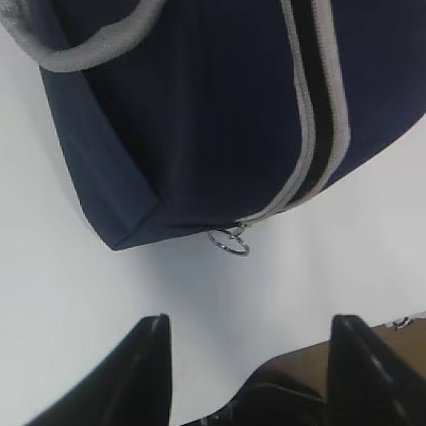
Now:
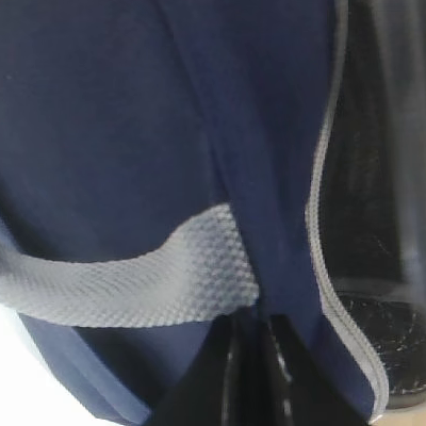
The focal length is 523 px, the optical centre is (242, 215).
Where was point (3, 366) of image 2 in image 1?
[46, 214]
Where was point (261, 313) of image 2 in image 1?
moved
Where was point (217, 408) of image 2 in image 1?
on the gripper
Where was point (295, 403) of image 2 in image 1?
on the gripper
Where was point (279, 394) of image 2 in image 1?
on the gripper
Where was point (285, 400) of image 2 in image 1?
on the gripper
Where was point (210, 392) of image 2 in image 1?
on the gripper
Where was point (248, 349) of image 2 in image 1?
on the gripper
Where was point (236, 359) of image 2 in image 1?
on the gripper
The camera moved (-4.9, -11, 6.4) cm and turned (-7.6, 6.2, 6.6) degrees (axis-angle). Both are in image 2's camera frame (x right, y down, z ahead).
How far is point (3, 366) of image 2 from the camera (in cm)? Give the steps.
Same point in image 1: (46, 214)
Lens distortion: small
Without the rotation = (46, 214) rotated by (7.6, -6.2, -6.6) degrees = (-26, 170)
Parallax in y = 170 - 366 = -196 px
Pixels from centre = 170 - 215 = -45 px
Depth = (focal length · move down - pixels from centre · move ahead) / parallax = (523 · (-11) - (-45) · 6.4) / (-196) = (-5753 - (-288)) / (-196) = -5465 / (-196) = 27.9 cm
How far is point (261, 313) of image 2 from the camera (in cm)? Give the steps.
Same point in image 1: it moved, so can't triangulate
Depth ≈ 10.7 cm
